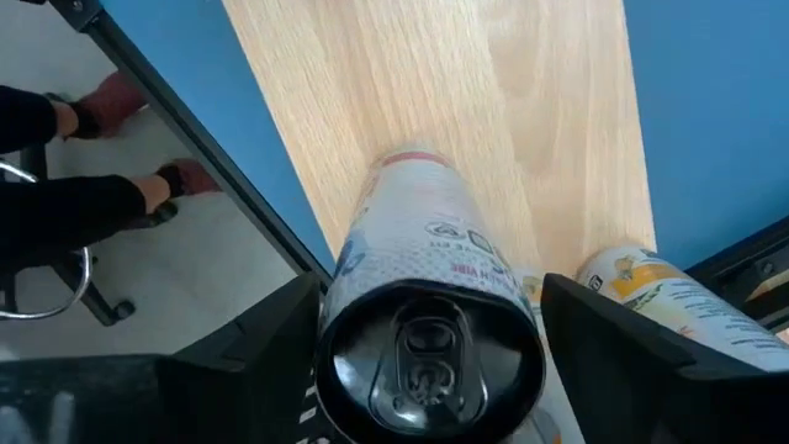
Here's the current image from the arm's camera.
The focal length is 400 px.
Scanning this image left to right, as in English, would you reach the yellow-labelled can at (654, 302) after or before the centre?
after

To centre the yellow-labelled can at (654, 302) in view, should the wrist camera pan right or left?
right

